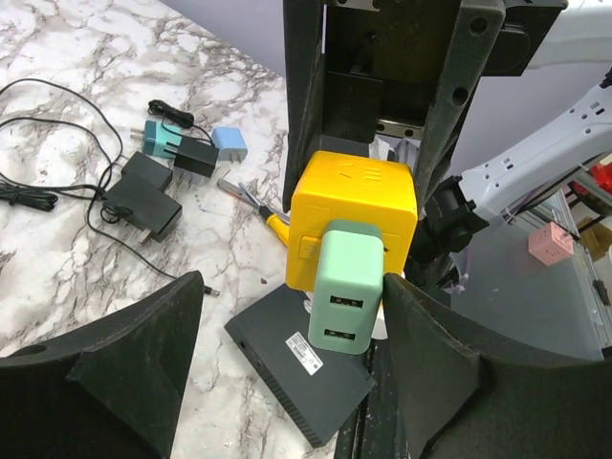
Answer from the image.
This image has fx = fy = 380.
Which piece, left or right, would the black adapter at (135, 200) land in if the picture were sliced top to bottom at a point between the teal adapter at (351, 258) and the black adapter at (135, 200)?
left

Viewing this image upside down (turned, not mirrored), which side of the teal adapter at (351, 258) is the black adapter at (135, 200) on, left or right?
right

